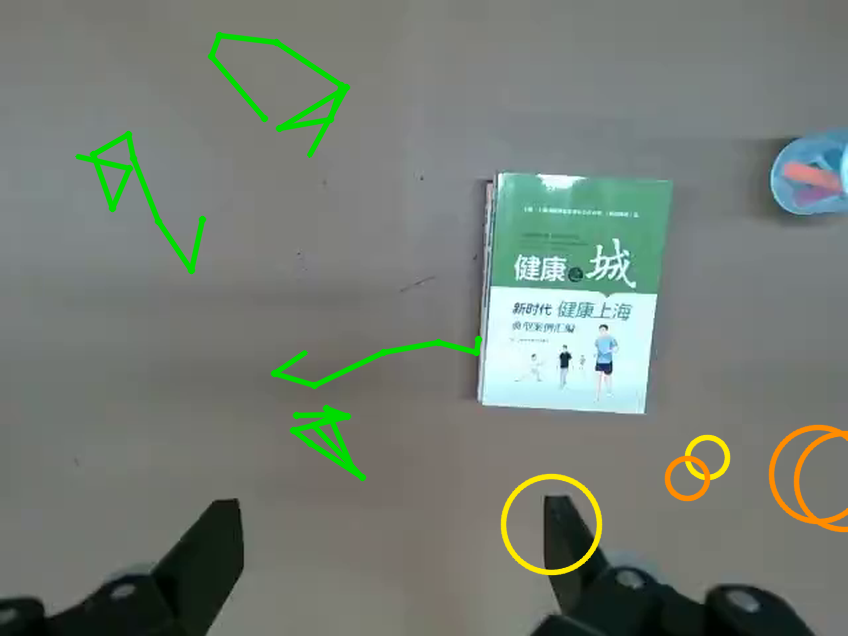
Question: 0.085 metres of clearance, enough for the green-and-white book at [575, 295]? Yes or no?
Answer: No

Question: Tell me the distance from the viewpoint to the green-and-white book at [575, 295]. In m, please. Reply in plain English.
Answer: The green-and-white book at [575, 295] sits about 0.524 metres away.

